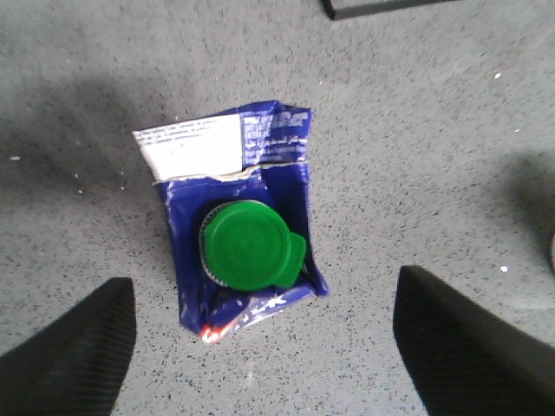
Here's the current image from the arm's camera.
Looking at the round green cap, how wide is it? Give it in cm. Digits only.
4.0
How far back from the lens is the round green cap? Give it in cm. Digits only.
15.6
